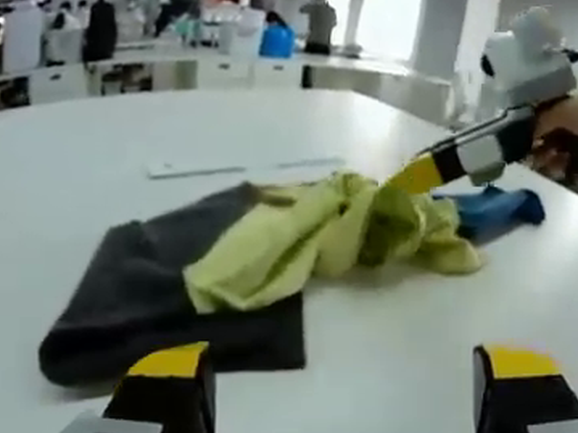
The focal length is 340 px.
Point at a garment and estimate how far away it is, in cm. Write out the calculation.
Position in the image: (329, 227)
Edges: (318, 182), (334, 278)
Span in the image = √((334 - 318)² + (278 - 182)²) = 97 px
Actual span ≈ 8.3 cm
Distance = focal length × actual span / span in the image = 340 × 8.3 / 97 = 29.1 cm
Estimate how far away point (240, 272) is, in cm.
22.1
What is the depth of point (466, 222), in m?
0.356
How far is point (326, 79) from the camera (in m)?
3.429
